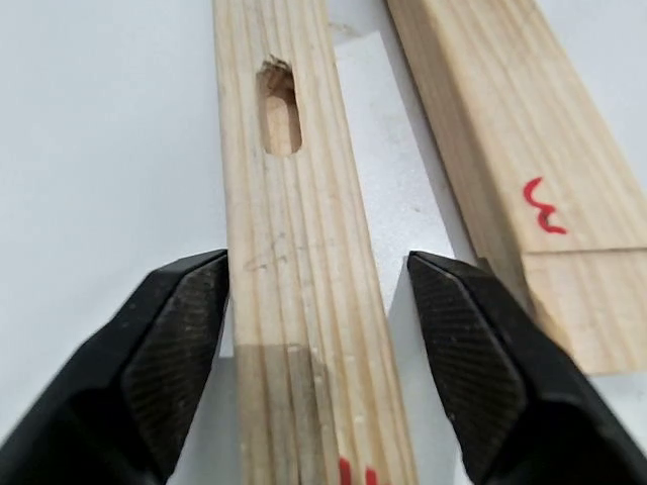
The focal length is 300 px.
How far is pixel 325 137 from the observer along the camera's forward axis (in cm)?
9.1

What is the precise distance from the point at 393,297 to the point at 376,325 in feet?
0.087

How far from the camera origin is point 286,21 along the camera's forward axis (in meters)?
0.102

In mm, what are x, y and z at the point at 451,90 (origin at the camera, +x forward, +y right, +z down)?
(100, 42, -52)

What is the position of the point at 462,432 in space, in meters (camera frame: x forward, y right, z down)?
(0.074, 0.034, 0.044)

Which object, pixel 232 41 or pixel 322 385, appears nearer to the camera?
pixel 322 385

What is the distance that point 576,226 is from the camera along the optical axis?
83mm

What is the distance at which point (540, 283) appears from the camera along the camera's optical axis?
7.8 centimetres

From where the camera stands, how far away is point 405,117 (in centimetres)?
11.9

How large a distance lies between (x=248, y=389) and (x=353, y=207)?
54mm

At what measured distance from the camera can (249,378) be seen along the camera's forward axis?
2.90 inches

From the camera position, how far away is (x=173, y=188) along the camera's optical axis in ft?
0.363

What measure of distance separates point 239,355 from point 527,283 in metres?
0.075

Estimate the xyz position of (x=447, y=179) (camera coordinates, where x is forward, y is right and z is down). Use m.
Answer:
(0.112, 0.046, -0.026)

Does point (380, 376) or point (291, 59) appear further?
point (291, 59)

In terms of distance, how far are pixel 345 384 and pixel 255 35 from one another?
0.361 ft

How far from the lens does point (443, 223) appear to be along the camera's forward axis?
107mm

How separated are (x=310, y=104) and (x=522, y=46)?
0.074m

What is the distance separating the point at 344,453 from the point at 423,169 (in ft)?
0.306

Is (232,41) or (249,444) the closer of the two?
(249,444)

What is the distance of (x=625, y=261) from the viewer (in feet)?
0.264
